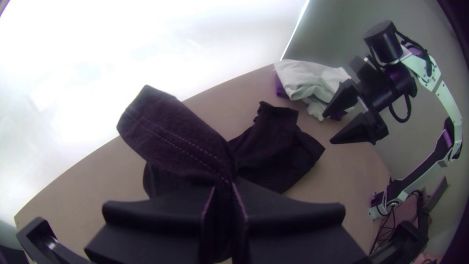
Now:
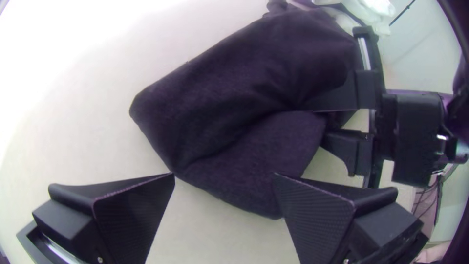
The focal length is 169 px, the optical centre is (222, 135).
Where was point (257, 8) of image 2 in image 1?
[252, 109]
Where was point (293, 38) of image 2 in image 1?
[265, 140]
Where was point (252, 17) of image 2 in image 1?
[247, 119]
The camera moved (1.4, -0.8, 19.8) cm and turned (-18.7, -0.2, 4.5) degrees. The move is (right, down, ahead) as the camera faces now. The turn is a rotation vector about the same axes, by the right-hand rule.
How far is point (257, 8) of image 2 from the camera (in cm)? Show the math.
Match in image 1: (252, 109)
Lens distortion: too large to triangulate
Estimated depth: about 22.6 cm
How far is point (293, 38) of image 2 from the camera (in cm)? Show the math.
Match in image 1: (265, 140)
Lens distortion: too large to triangulate
Estimated depth: about 15.0 cm
